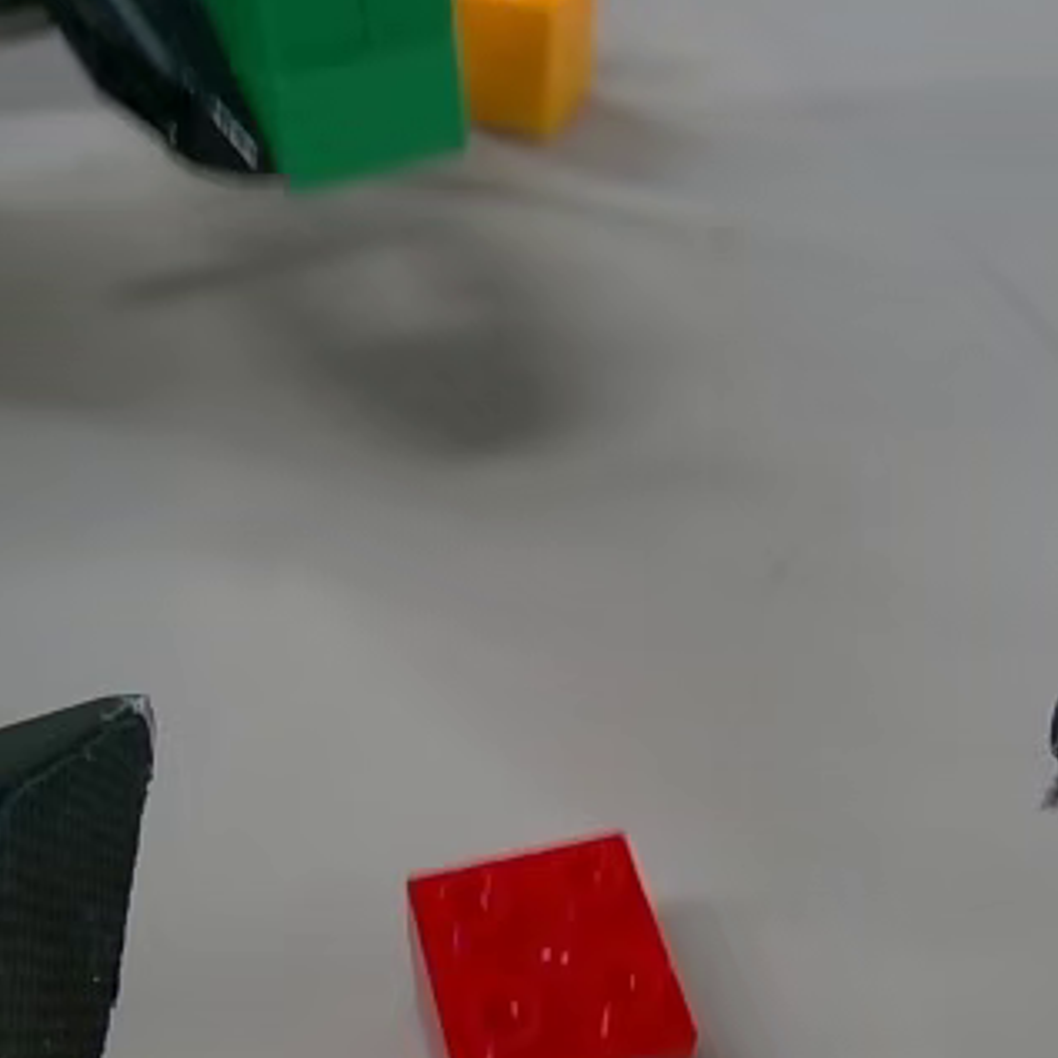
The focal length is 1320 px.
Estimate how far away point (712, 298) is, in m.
0.312
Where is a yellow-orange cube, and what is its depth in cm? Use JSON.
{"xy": [522, 1], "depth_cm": 33.7}
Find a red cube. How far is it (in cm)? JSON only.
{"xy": [559, 1026], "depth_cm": 16.3}
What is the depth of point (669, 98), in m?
0.371
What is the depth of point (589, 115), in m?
0.364
